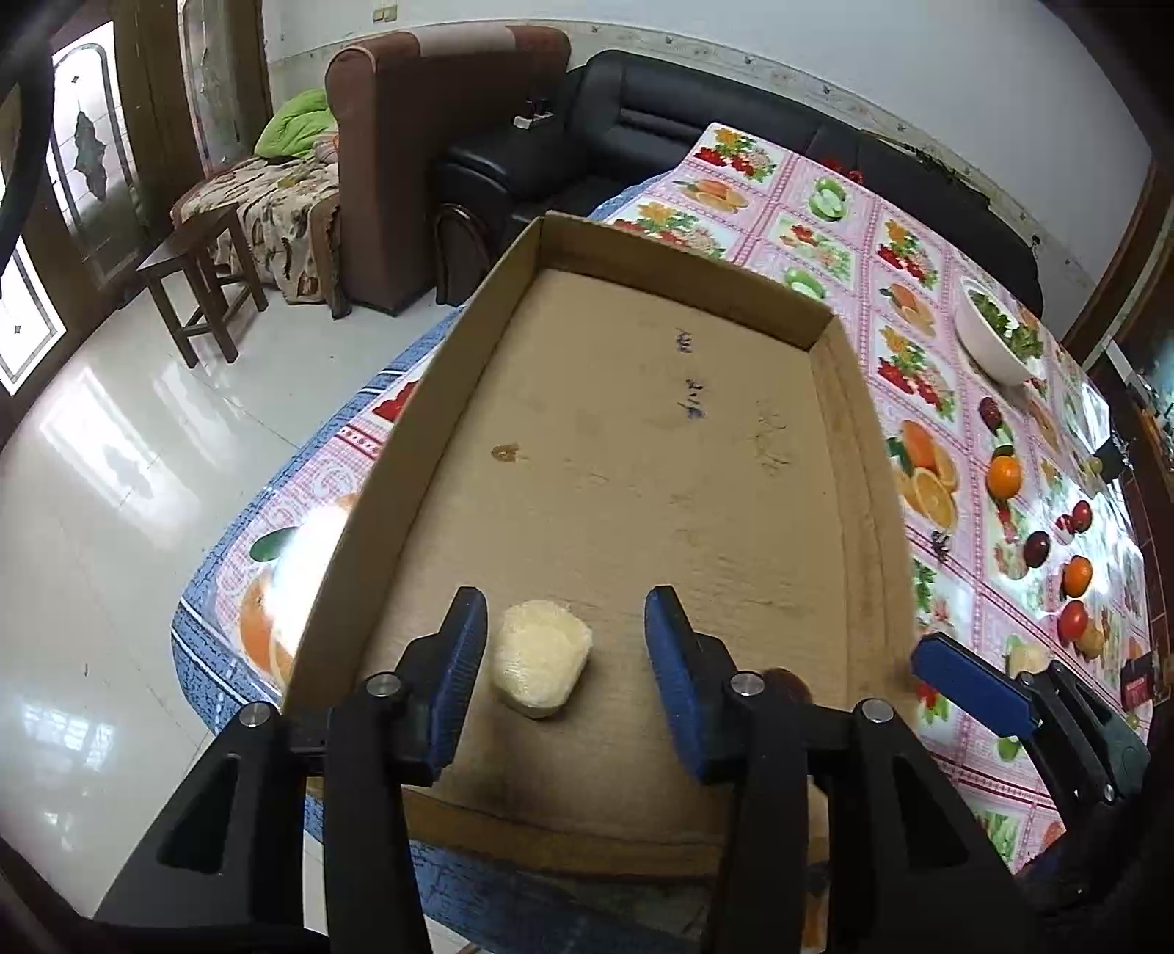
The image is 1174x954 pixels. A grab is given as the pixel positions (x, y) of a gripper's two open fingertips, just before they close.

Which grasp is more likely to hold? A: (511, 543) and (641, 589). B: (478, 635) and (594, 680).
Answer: B

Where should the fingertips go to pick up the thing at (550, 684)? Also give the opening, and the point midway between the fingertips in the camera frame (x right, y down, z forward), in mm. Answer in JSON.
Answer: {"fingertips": [[463, 633], [602, 694]], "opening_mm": 50, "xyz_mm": [-11, 60, 139]}

